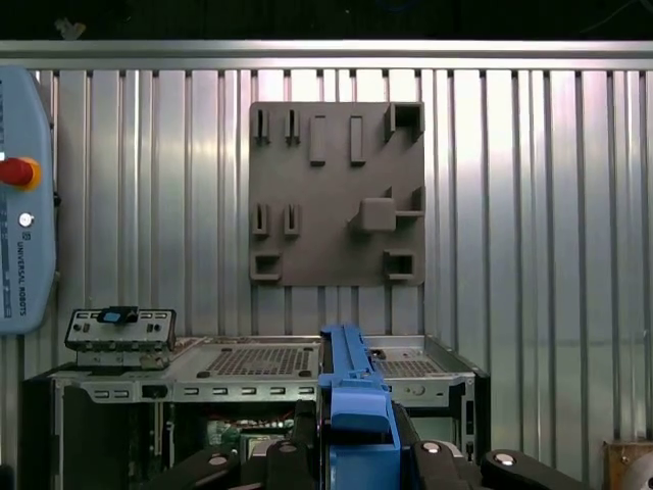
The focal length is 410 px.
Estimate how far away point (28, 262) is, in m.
0.432
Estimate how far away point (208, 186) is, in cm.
48.0
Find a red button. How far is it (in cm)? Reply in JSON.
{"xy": [16, 173], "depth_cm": 41.6}
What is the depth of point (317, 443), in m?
0.127
